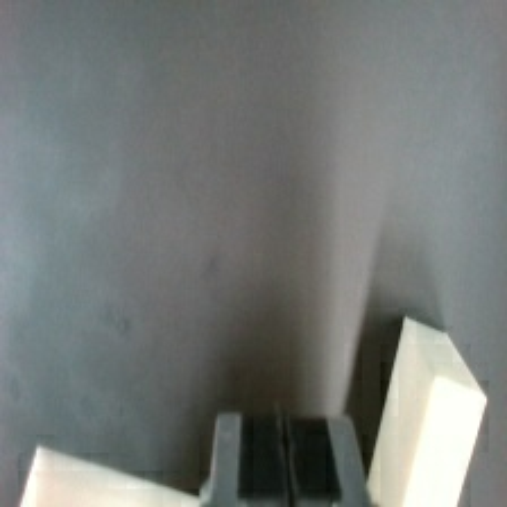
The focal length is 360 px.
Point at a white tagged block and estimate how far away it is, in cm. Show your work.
Location: (433, 408)
Endpoints: (386, 411), (476, 431)
Apparent size = sqrt((476 - 386)^2 + (431 - 411)^2) = 92 px
Actual size ≈ 3.6 cm
Depth = focal length * actual size / apparent size = 360 * 3.6 / 92 = 14.1 cm
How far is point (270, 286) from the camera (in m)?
0.16
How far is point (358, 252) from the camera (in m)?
0.15
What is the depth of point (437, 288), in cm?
15.8
